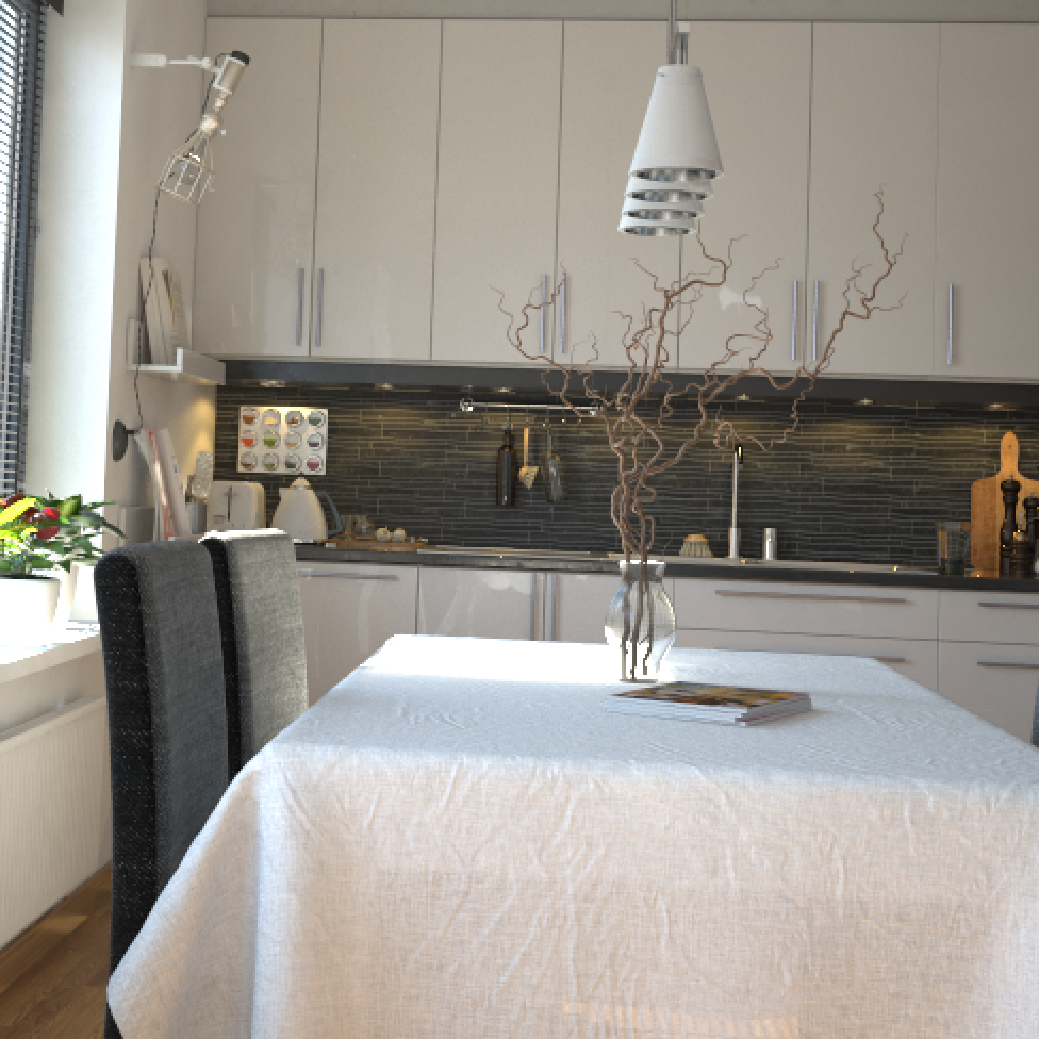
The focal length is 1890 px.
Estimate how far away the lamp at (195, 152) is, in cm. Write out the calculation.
Edges: (190, 56), (190, 205)
True span ≈ 37.1 cm
Span in the image = 205 - 56 = 149 px
Distance = focal length × true span / span in the image = 1890 × 37.1 / 149 = 470.6 cm
